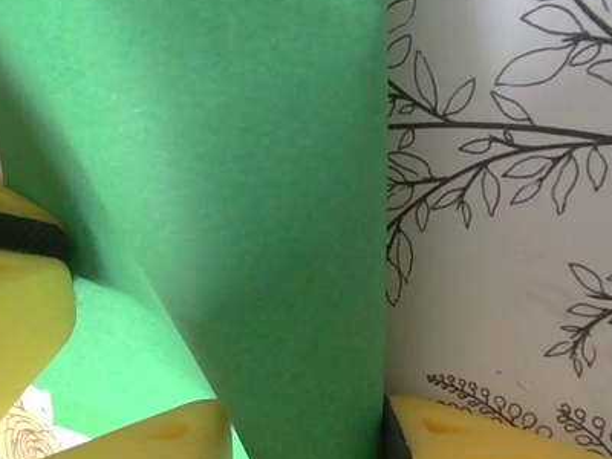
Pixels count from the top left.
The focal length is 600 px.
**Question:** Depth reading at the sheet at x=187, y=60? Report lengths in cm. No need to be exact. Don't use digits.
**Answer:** seven centimetres

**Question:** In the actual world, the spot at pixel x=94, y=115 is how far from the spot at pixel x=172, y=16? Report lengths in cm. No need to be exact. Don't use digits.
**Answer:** two centimetres

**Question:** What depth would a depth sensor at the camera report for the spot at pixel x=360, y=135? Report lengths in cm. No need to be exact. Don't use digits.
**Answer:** eight centimetres

